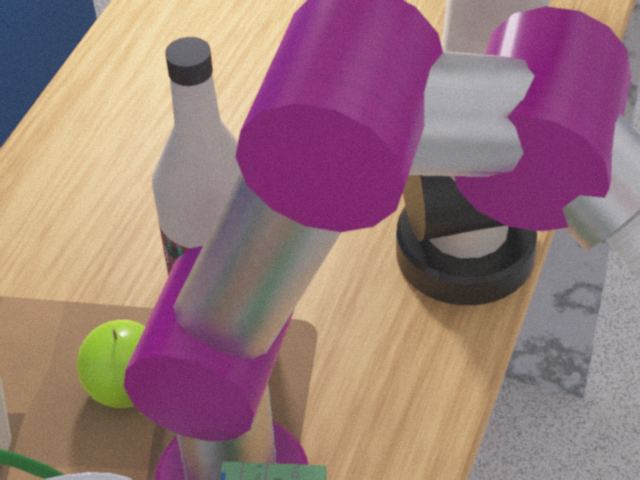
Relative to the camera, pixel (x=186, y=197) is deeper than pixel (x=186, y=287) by 0.4 ft.
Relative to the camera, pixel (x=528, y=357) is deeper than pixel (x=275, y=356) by 3.9 ft.
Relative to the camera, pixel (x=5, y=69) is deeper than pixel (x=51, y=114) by 1.3 ft.
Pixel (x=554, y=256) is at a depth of 6.2 ft.
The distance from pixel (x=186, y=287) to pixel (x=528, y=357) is 4.2 ft.
